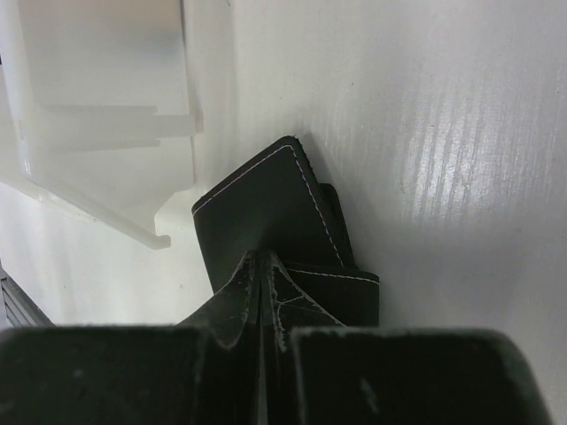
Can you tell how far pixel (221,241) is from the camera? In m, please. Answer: Around 0.163 metres.
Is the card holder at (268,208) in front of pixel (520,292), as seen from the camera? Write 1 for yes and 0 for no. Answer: 0
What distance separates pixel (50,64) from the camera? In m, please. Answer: Around 0.134 metres.
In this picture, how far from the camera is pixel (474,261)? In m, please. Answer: Around 0.111 metres.
